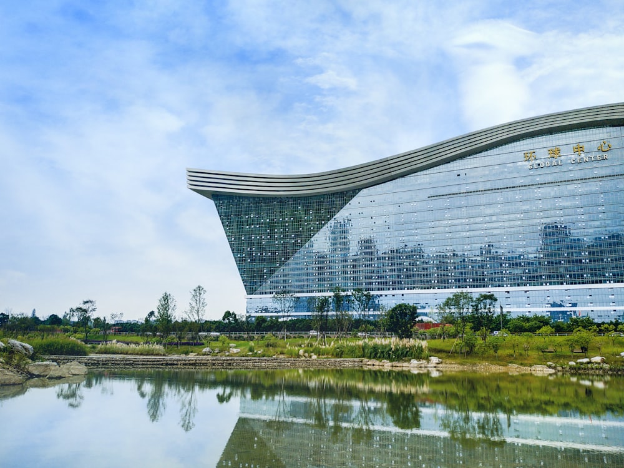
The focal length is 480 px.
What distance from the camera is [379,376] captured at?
3869 centimetres

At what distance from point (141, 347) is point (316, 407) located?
132 ft

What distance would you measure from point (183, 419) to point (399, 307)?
178 ft

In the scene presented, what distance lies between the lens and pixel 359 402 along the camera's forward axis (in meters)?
24.3

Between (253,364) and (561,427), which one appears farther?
(253,364)

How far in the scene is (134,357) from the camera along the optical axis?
172 ft

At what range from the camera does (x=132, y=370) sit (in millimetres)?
44031

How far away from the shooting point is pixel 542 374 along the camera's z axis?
1661 inches

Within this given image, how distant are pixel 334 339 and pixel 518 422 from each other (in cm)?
5244

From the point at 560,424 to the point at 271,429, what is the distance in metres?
11.4

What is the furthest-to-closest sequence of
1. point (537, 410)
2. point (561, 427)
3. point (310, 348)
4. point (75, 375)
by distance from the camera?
point (310, 348), point (75, 375), point (537, 410), point (561, 427)

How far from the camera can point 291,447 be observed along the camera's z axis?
51.4 ft

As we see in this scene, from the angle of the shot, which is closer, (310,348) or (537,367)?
(537,367)

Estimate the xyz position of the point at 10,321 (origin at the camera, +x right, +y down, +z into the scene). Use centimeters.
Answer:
(-4763, 1384, 7575)

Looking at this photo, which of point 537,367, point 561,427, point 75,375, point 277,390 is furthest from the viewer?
point 537,367

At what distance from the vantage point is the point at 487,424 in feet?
62.2

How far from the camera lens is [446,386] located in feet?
102

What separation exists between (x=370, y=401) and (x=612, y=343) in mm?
41594

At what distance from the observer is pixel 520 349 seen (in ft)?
173

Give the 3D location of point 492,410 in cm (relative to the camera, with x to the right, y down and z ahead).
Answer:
(822, 802, 2183)

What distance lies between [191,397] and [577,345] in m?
41.5

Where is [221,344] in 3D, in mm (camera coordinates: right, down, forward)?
(-13033, 15899, 68875)

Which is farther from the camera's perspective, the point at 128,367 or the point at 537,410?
the point at 128,367
